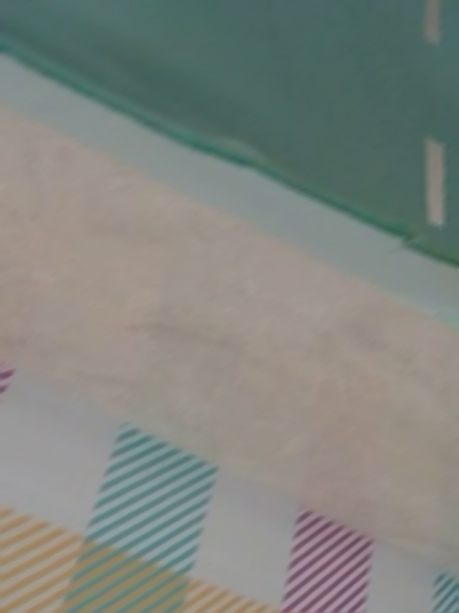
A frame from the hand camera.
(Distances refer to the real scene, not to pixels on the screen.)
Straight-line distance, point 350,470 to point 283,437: 2.4 inches.
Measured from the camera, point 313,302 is 12.8 inches away.
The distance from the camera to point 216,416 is 17.7 inches.
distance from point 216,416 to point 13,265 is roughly 6.6 inches
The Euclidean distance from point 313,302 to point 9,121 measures 6.0 inches.
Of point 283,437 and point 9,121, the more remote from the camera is point 283,437.
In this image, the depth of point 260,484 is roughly 21.1 inches.
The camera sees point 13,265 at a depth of 13.9 inches.
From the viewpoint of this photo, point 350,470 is 18.8 inches away.
